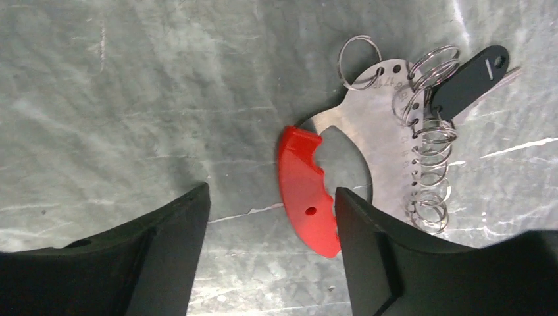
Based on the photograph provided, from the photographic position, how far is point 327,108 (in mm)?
143

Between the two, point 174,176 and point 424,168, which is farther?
point 424,168

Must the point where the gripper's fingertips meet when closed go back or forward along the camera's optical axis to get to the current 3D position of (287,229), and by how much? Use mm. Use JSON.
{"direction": "forward", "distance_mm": 39}

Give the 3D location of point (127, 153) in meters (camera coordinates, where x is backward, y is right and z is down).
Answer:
(-0.130, -0.071, -0.001)

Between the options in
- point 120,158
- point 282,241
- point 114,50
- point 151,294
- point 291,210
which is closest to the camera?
point 151,294

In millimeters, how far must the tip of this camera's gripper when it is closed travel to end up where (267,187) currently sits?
14

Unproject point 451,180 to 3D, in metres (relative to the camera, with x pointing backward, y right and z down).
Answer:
(-0.203, 0.120, 0.017)

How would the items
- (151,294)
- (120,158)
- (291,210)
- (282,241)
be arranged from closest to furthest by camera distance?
1. (151,294)
2. (120,158)
3. (291,210)
4. (282,241)

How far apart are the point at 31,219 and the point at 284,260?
149 millimetres

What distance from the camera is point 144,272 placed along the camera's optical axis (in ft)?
0.265

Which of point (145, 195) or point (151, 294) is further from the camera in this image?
point (145, 195)

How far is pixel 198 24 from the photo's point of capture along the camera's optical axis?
10.7cm

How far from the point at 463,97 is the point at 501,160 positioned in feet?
0.283

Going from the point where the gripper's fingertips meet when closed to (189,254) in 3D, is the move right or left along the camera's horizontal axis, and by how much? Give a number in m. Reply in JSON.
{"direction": "left", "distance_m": 0.034}

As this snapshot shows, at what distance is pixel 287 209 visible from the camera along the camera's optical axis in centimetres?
17.0

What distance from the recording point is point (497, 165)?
20.6cm

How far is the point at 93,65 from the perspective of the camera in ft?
0.348

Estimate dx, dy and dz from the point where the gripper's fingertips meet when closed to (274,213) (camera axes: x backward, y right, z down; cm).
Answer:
(-2.7, 0.0, 1.6)

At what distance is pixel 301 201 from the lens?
0.169 m

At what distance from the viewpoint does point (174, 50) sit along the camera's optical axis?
0.110 metres

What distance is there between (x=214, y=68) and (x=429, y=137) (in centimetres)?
13.1

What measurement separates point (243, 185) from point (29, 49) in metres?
0.103

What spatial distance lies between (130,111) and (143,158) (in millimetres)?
24

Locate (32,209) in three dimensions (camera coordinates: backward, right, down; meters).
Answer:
(-0.134, -0.120, 0.025)

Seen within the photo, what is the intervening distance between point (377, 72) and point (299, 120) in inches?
1.72

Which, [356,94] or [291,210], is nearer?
[356,94]

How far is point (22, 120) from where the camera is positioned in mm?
111
